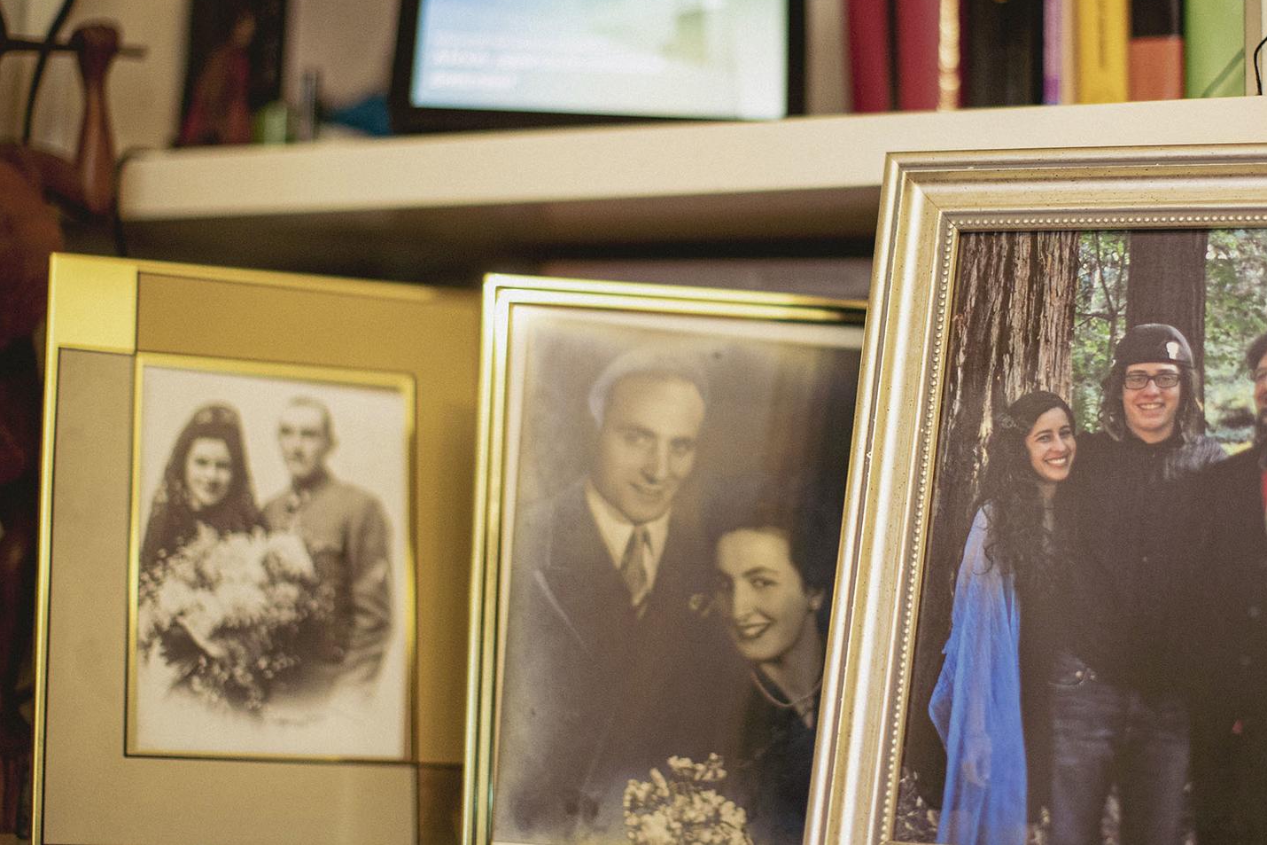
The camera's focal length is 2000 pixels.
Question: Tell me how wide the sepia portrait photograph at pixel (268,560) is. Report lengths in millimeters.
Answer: ~108 millimeters

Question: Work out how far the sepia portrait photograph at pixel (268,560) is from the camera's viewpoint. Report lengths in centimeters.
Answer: ~78.9 centimeters

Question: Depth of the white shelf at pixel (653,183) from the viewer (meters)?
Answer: ~0.787 meters

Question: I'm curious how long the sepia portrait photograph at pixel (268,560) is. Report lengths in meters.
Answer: ~0.154 meters

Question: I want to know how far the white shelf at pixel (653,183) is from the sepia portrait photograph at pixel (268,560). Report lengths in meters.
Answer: ~0.212 meters

